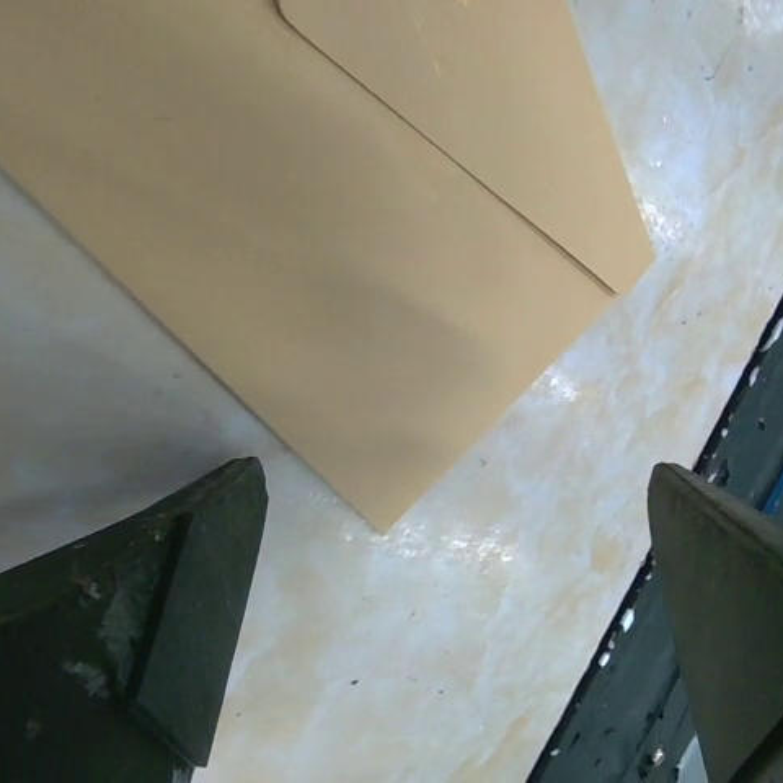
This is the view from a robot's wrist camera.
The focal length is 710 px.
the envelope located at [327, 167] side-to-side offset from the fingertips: left by 1.0 inches
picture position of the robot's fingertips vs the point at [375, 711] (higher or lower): higher
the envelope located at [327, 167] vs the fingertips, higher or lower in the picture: higher
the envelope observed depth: 5.5 inches
